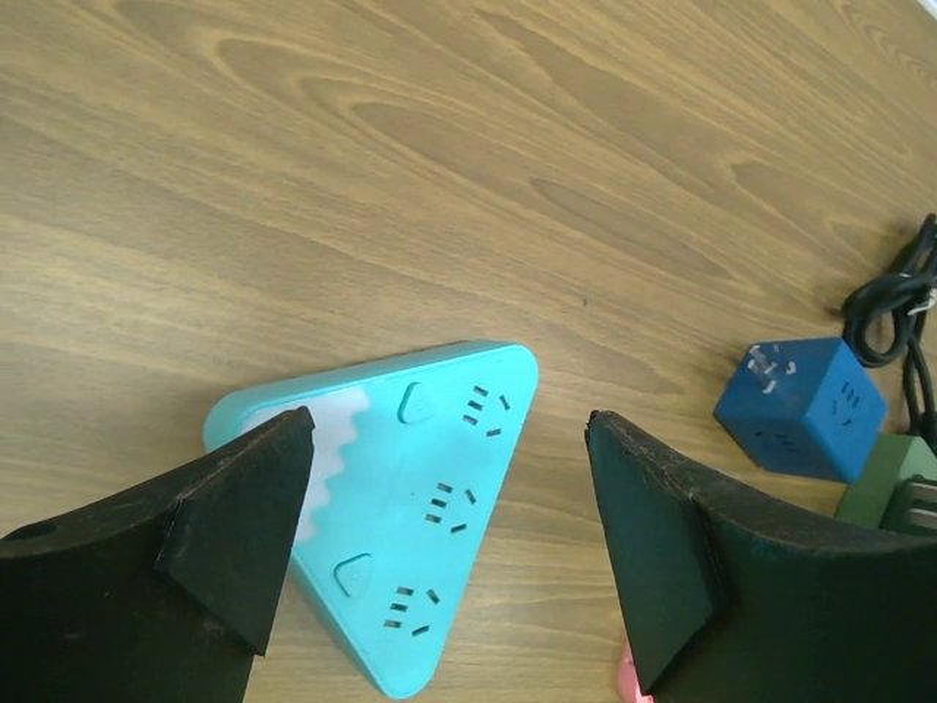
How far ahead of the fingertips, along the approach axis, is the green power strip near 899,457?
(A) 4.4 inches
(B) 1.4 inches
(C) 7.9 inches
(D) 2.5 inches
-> A
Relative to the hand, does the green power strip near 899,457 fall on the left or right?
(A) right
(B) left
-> A
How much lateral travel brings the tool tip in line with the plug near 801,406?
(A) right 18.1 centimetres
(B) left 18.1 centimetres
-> A
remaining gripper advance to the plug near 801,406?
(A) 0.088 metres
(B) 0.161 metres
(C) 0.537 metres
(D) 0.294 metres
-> A
